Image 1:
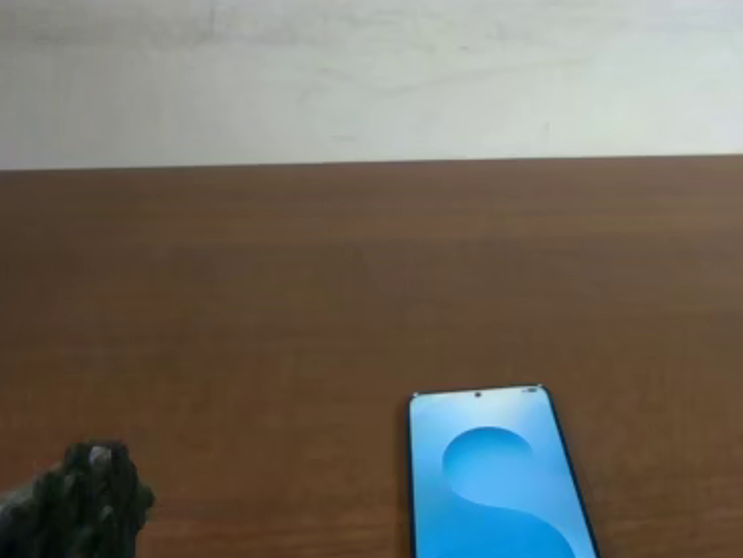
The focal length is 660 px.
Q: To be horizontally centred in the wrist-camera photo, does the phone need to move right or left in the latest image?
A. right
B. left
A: B
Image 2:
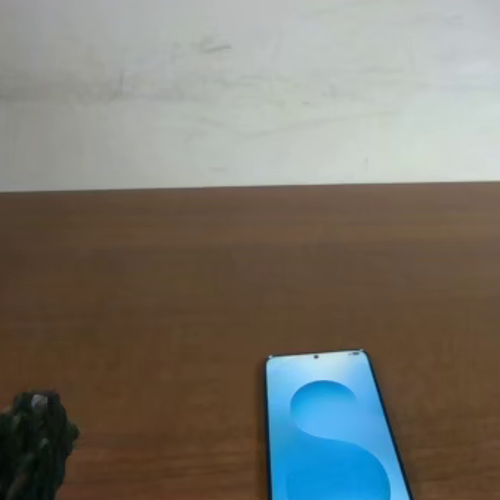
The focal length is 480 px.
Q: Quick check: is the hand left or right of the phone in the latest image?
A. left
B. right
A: A
